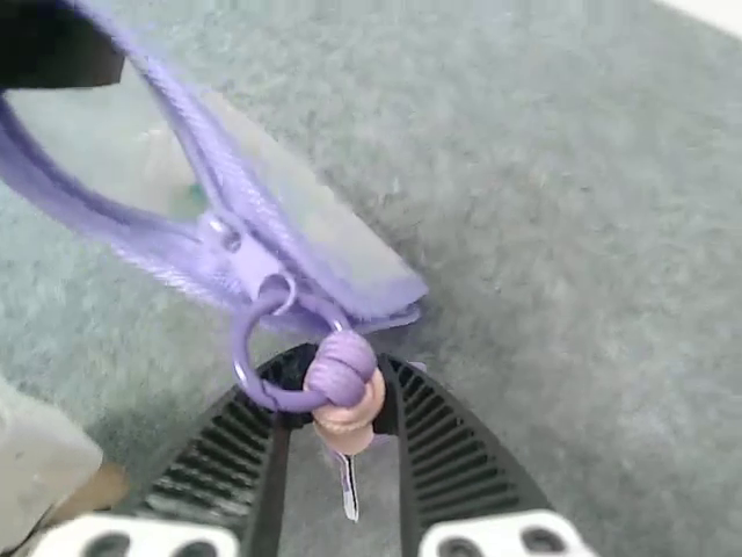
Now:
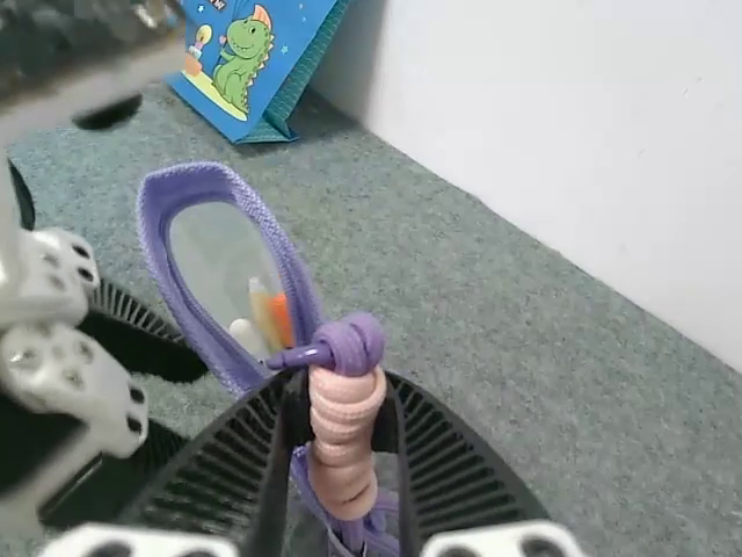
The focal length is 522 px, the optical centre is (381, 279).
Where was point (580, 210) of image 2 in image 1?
out of view
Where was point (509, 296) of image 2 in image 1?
[582, 71]
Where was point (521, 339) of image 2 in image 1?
[600, 116]
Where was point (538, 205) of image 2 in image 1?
out of view
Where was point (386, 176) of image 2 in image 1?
out of view
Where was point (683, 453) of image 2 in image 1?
out of view
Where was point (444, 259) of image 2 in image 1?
[500, 42]
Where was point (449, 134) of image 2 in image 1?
out of view
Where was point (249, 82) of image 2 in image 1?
out of view
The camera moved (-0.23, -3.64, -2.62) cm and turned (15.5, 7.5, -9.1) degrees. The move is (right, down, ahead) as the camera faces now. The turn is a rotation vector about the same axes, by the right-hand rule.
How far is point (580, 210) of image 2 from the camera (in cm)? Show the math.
In image 1: out of view, so can't triangulate
Estimated depth ≈ 48.7 cm
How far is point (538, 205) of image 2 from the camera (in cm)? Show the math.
In image 1: out of view, so can't triangulate
Estimated depth ≈ 51.7 cm
